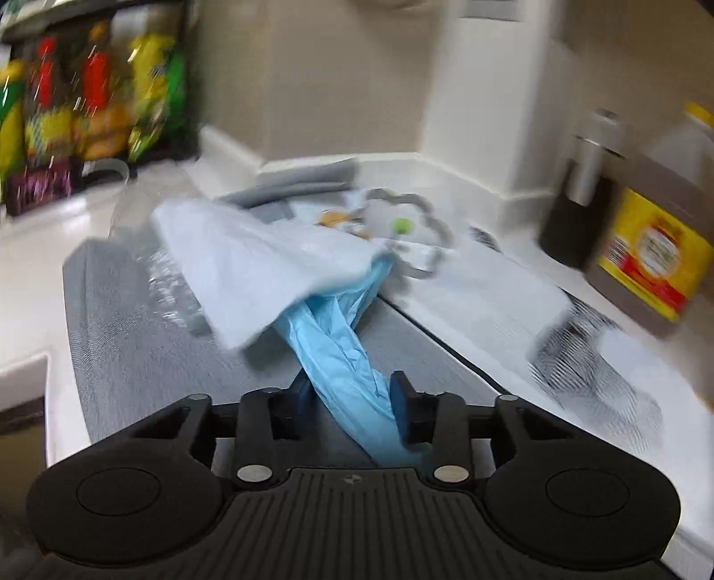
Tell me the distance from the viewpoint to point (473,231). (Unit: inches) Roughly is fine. Roughly 13in
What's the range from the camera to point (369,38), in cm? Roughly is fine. Roughly 28cm
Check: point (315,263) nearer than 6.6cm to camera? No
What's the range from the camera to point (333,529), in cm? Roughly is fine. Roughly 4cm
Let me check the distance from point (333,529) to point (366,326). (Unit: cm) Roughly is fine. Roughly 17cm
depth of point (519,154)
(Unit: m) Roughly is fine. Roughly 0.31m
